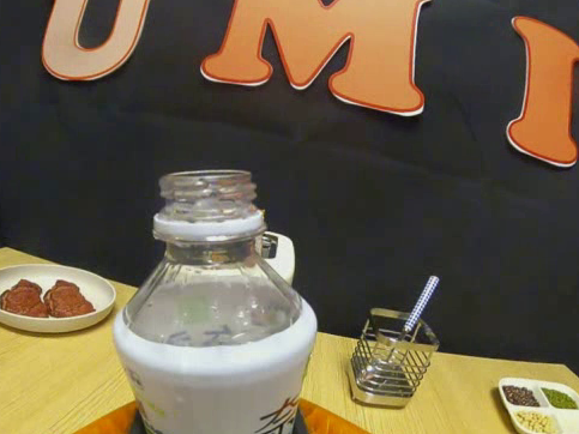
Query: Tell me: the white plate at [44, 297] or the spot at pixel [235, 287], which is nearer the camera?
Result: The spot at pixel [235, 287]
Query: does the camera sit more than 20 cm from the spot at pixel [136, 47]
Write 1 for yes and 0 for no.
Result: 1
